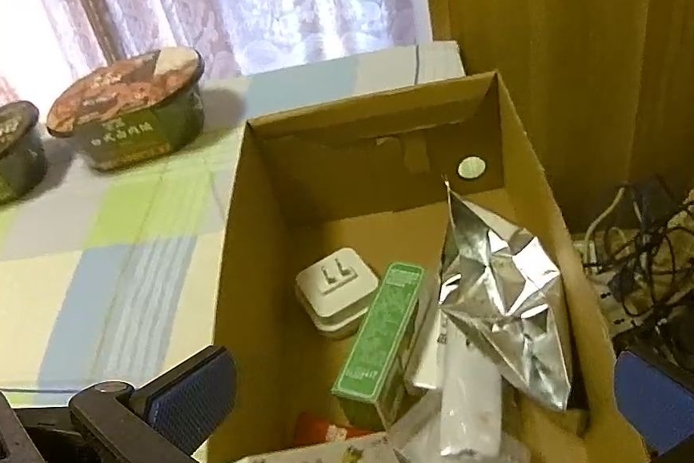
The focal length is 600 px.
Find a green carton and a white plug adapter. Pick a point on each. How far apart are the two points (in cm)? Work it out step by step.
Green carton: at (379, 341), depth ≈ 39.3 cm
White plug adapter: at (333, 288), depth ≈ 46.2 cm
Gap across the image ≈ 4.8 cm
Depth gap = 46.2 - 39.3 = 6.9 cm
Total distance = √(gap across the image² + depth gap²) = √(4.8² + 6.9²) = 8.4 cm
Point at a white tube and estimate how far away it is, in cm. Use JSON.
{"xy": [470, 396], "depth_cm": 36.7}
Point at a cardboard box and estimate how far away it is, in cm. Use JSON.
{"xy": [388, 204], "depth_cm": 54.8}
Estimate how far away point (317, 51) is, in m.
1.69
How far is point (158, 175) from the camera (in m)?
0.65
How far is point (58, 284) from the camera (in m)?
0.55
